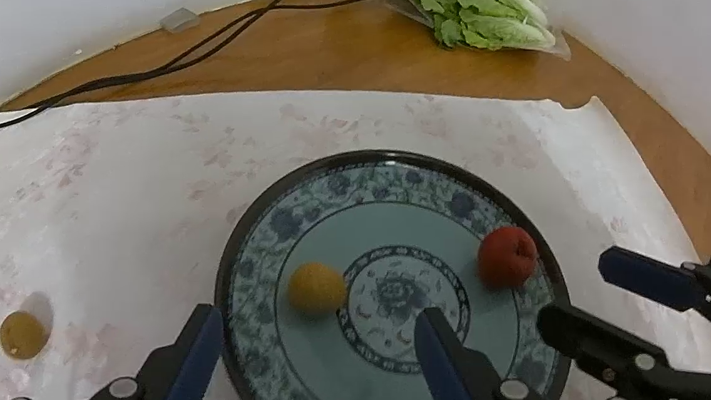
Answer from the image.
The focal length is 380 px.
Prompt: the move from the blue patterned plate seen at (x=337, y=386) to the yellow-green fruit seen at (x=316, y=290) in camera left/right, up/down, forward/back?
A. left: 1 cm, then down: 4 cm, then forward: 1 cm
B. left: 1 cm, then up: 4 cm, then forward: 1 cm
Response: B. left: 1 cm, then up: 4 cm, then forward: 1 cm

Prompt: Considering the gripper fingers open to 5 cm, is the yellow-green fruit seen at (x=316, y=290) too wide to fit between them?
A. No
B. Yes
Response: A. No

